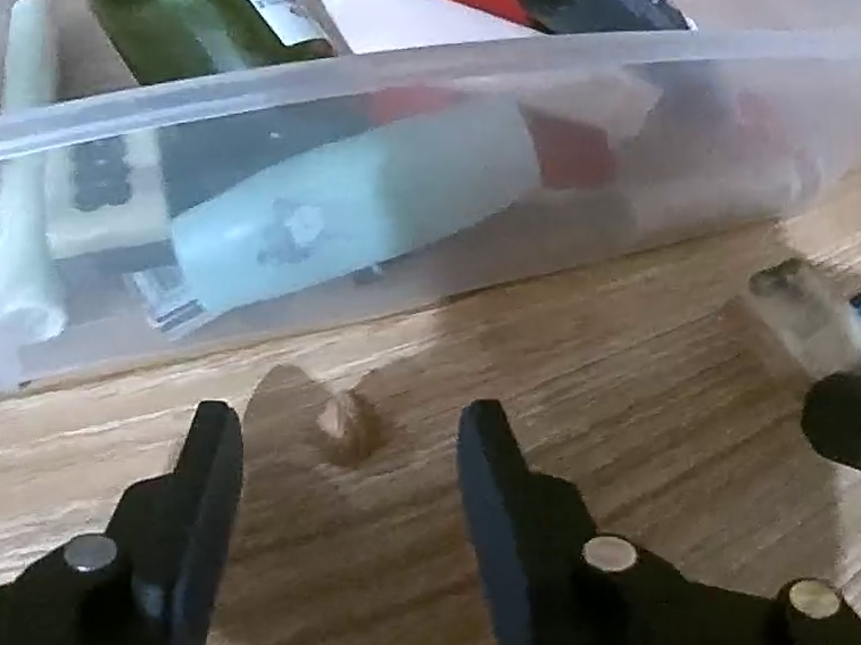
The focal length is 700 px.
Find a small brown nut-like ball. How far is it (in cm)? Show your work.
Location: (349, 431)
Edges: (331, 397), (362, 460)
Apparent size = sqrt((362 - 331)^2 + (460 - 397)^2) = 70 px
Real size: about 1.5 cm
Depth = focal length * real size / apparent size = 700 * 1.5 / 70 = 15.0 cm
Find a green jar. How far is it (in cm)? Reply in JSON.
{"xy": [184, 0], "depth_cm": 13.7}
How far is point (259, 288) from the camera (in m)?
0.13
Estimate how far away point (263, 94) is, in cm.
8.6
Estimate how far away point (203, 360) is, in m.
0.15
